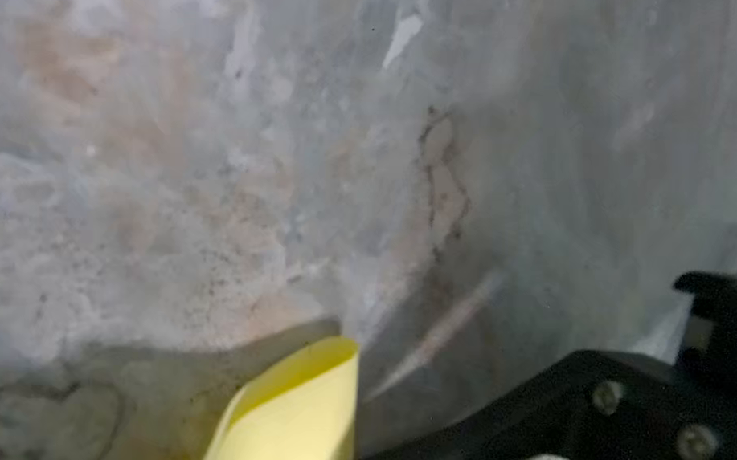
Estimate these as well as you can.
- Would you say the point at 251,427 or the point at 612,311 is farther from the camera?
- the point at 612,311
- Would you say the point at 673,154 or the point at 699,415 is farther from the camera?
- the point at 673,154
- Would you say the point at 24,387 or the point at 317,262 is farther from the camera?
- the point at 317,262
- How far away does the point at 682,459 sit from the point where this was shot?
- around 11.5 centimetres
